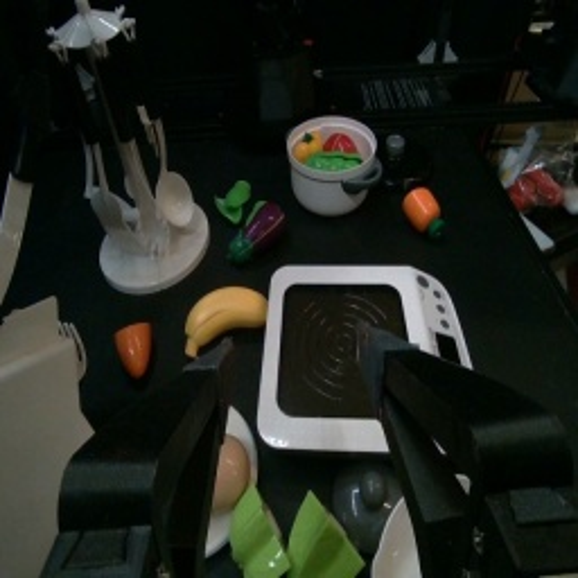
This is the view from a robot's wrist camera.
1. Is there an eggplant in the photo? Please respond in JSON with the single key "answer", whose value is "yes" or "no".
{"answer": "yes"}
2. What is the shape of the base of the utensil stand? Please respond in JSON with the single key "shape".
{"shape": "round"}
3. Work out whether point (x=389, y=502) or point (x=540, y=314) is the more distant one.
I'd go with point (x=540, y=314).
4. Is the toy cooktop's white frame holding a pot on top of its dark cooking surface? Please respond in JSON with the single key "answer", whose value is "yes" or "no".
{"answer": "no"}
